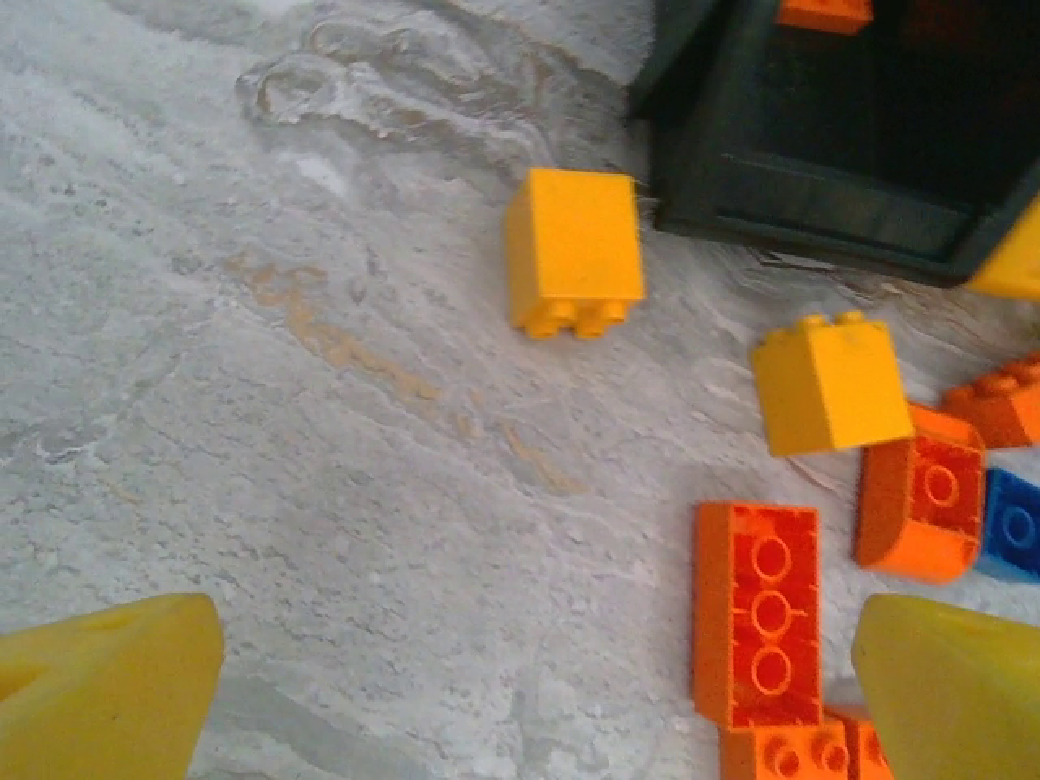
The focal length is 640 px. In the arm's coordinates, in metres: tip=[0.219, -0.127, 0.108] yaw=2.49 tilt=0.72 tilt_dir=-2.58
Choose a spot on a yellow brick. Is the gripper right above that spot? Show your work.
Yellow brick: at (572, 223)
Going straight down, the gripper lands at: (437, 583)
Error right in the picture ≈ 0.030 m
Error up in the picture ≈ 0.099 m
Picture right, in the arm's axes = (cos(yaw), sin(yaw)) = (cos(2.49), sin(2.49)) = (-0.795, 0.606)
Picture up, in the arm's axes = (-sin(yaw), cos(yaw)) = (-0.606, -0.795)
Move = error right × picture right + error up × picture up = 0.030 × (-0.795, 0.606) + 0.099 × (-0.606, -0.795) = (-0.084, -0.061) m
New position = tip + move = (0.219, -0.127) + (-0.084, -0.061) = (0.135, -0.188) m
Distance to move = √((-0.084)² + (-0.061)²) = 0.104 m
Lined up (within 0.02 m)? 0.104 ≥ 0.02, so no
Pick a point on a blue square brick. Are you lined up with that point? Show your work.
Blue square brick: at (1009, 556)
Going straight down, the gripper lands at: (437, 583)
Error right in the picture ≈ 0.196 m
Error up in the picture ≈ 0.006 m
Picture right, in the arm's axes = (cos(yaw), sin(yaw)) = (cos(2.49), sin(2.49)) = (-0.795, 0.606)
Picture up, in the arm's axes = (-sin(yaw), cos(yaw)) = (-0.606, -0.795)
Move = error right × picture right + error up × picture up = 0.196 × (-0.795, 0.606) + 0.006 × (-0.606, -0.795) = (-0.159, 0.114) m
New position = tip + move = (0.219, -0.127) + (-0.159, 0.114) = (0.060, -0.013) m
Distance to move = √((-0.159)² + 0.114²) = 0.196 m
Lined up (within 0.02 m)? 0.196 ≥ 0.02, so no
